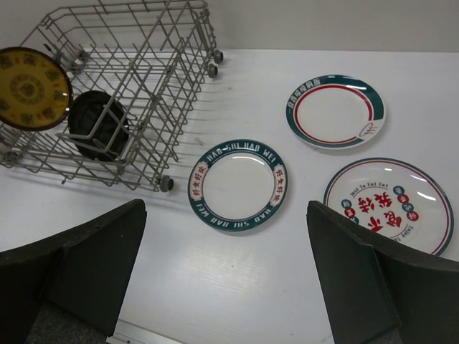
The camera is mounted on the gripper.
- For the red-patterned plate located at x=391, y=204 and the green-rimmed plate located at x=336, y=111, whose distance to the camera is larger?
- The green-rimmed plate.
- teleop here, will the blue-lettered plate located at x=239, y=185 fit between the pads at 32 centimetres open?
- Yes.
